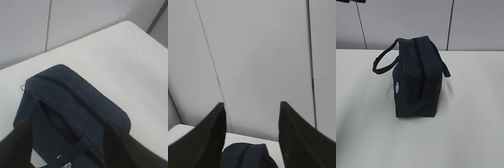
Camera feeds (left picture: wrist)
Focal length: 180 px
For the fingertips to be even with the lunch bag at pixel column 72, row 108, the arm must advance 17 centimetres.
